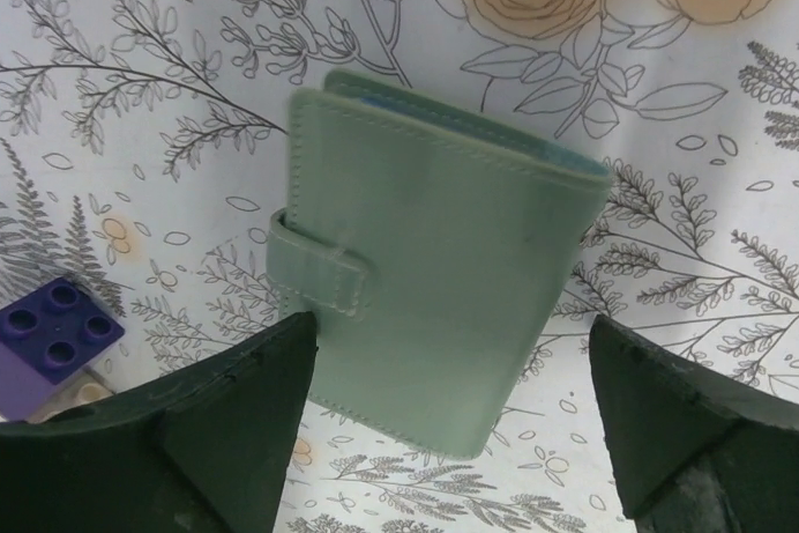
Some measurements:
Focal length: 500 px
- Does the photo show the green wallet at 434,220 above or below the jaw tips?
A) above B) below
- A) above
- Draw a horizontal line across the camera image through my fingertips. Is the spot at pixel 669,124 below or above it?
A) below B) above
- B) above
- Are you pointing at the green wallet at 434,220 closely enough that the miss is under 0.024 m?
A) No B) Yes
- A) No
